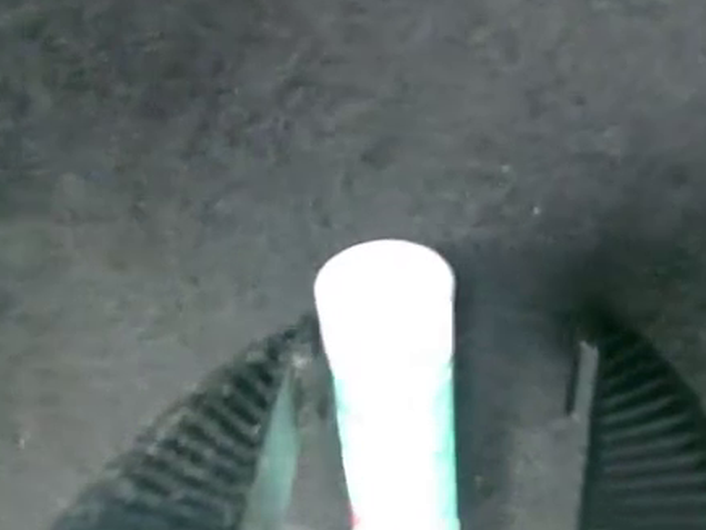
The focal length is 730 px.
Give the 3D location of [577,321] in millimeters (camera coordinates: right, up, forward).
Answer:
(35, -9, 115)

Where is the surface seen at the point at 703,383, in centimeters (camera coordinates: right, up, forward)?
(5.6, -1.9, 11.6)

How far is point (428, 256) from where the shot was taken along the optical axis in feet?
0.369

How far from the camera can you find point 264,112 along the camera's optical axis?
105mm

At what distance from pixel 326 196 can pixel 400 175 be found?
1.2cm

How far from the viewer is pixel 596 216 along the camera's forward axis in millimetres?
103

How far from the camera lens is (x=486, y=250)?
0.363ft

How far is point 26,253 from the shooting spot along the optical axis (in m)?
0.133

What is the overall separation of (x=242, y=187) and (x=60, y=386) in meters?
0.068

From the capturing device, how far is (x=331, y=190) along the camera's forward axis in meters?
0.111

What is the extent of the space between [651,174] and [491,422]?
5.5 cm

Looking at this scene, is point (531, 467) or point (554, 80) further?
point (531, 467)

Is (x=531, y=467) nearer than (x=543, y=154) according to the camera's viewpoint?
No

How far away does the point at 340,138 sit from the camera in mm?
105

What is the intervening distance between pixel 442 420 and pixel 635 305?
0.124 feet

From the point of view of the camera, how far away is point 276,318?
0.422 feet

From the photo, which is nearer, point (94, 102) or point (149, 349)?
point (94, 102)

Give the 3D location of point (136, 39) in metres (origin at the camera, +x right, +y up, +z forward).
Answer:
(-0.030, 0.032, 0.103)

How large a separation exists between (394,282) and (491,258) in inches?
0.60

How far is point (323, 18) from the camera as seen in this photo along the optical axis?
96mm
